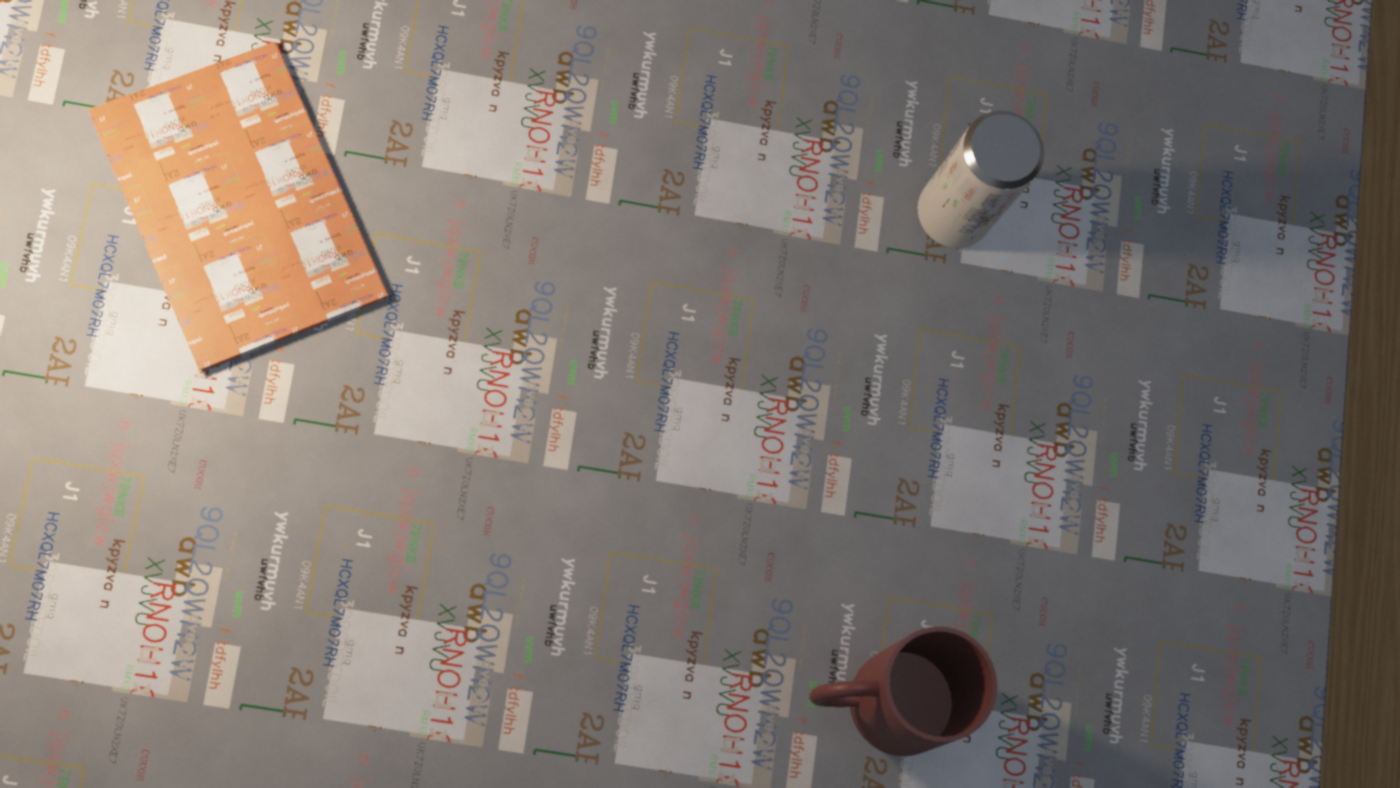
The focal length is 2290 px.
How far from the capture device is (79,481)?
4.778 feet

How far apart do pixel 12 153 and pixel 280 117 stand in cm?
17.5

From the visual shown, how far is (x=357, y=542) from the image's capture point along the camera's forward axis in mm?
1472

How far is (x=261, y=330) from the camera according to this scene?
148.6 cm

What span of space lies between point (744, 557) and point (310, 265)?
343mm

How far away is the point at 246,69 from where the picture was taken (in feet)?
5.01

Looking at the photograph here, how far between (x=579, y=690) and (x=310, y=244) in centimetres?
34.1

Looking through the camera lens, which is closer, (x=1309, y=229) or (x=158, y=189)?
(x=158, y=189)

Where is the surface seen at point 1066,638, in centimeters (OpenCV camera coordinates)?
(24.4, 16.3, 152.4)

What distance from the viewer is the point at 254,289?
1492 millimetres

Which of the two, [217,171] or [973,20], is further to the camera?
[973,20]

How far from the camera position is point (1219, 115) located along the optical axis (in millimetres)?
1631

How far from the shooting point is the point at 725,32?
159.2 centimetres

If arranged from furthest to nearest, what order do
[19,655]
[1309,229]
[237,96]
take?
[1309,229], [237,96], [19,655]

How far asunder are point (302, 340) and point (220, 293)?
0.06 meters

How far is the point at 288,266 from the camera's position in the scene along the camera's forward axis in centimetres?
149.9

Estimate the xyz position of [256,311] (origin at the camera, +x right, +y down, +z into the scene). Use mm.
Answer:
(-288, -54, 1489)
